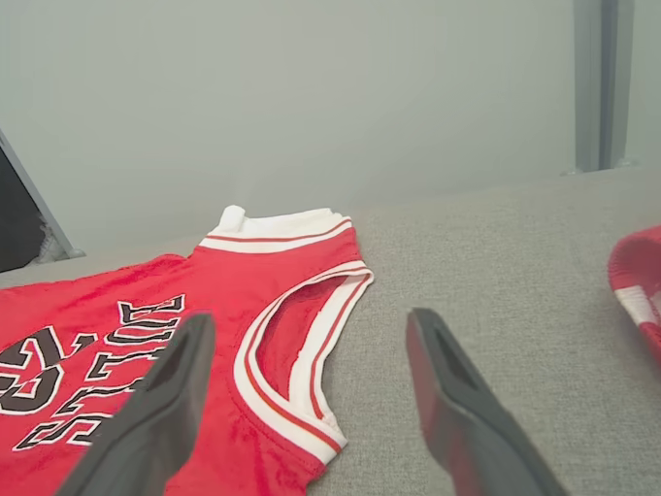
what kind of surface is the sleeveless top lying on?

it's lying on a grey, fabric-like surface.

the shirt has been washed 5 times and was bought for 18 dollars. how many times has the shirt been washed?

it's been washed 5 times.

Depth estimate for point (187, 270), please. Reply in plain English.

From where the picture was taken, point (187, 270) is about 44.1 centimetres away.

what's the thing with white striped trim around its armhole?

it's a red sleeveless sports jersey.

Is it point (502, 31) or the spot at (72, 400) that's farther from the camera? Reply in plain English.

As for point (502, 31) and the spot at (72, 400), the farther away is point (502, 31).

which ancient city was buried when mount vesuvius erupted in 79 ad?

pompeii was buried by that eruption, along with nearby herculaneum.

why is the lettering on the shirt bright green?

it isn't green, the lettering is black with white outlines.

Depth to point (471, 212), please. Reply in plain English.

Seen from the camera, point (471, 212) lies at a depth of 42.4 centimetres.

